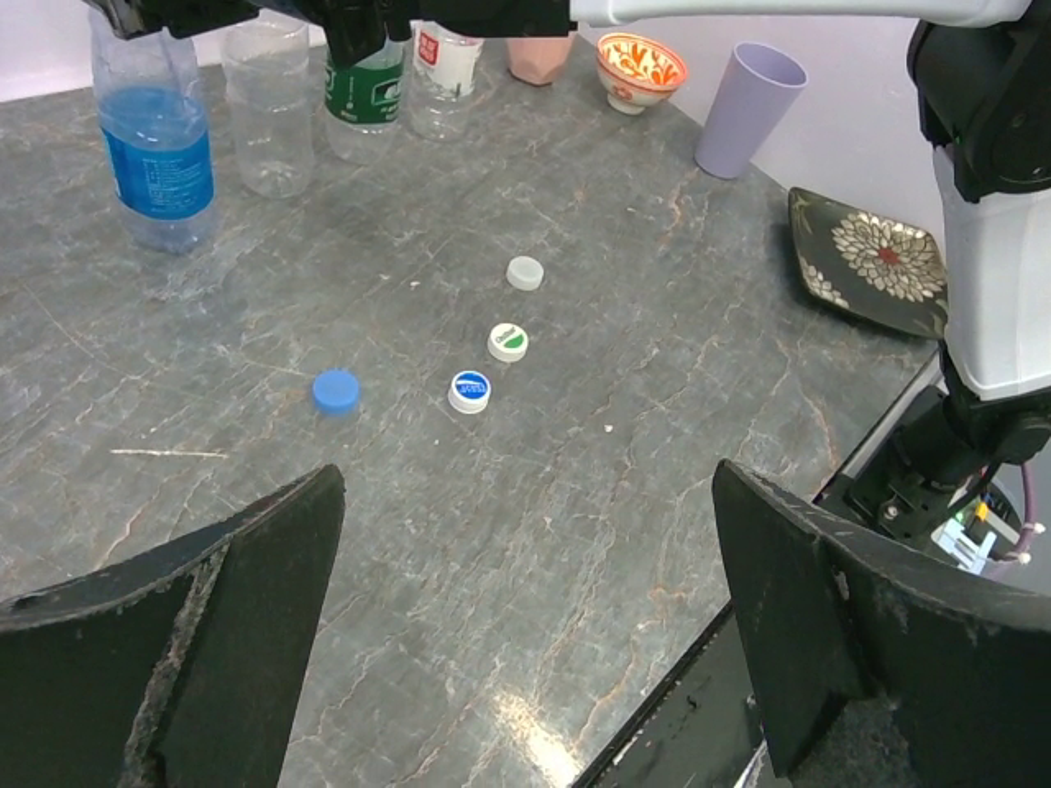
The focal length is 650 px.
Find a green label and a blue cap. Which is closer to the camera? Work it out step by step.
Green label: at (358, 94), depth: about 54.9 cm
Blue cap: at (337, 389), depth: about 45.5 cm
Compare the depths: 45.5 < 54.9
Answer: blue cap
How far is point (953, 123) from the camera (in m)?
0.301
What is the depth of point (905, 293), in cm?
70.7
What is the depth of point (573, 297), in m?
0.583
